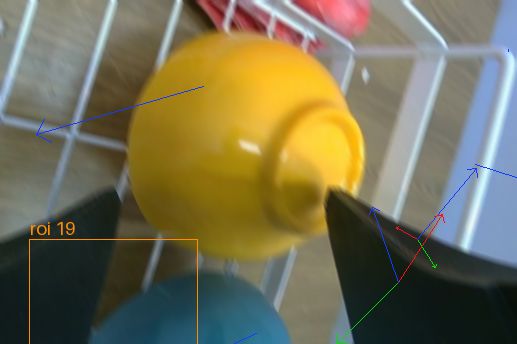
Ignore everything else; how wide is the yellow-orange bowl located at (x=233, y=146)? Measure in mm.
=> Approximately 100 mm
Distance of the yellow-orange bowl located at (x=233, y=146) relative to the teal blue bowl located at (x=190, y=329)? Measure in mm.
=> Approximately 82 mm
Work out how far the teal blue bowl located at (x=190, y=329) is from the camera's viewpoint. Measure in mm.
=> Approximately 158 mm
